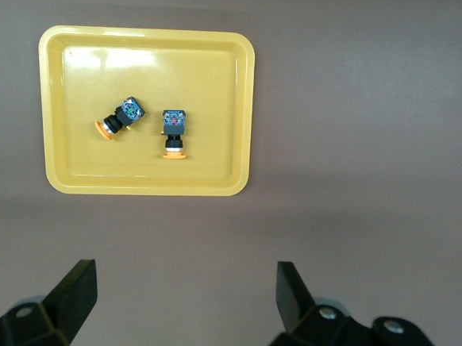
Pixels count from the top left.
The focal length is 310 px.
**Question:** how far from the yellow tray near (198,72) are the gripper tips right now
**Answer:** Roughly 400mm.

